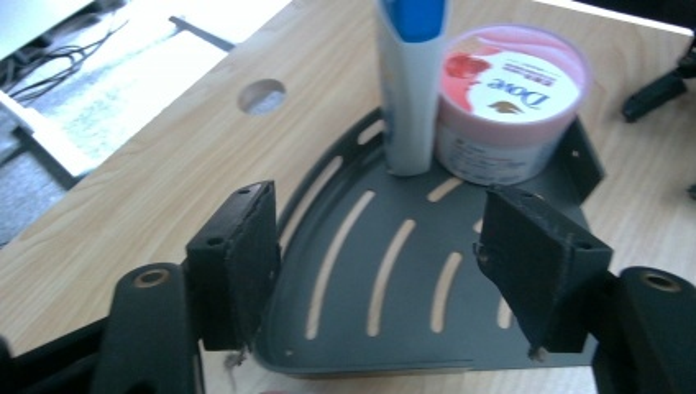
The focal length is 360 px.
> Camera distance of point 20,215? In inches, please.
45.0 in
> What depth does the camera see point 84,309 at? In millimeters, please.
266 mm
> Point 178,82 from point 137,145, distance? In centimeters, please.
118.2 cm
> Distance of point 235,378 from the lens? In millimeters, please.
227 mm
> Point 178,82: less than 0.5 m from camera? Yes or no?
no
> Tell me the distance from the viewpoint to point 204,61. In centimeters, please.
141.4 cm
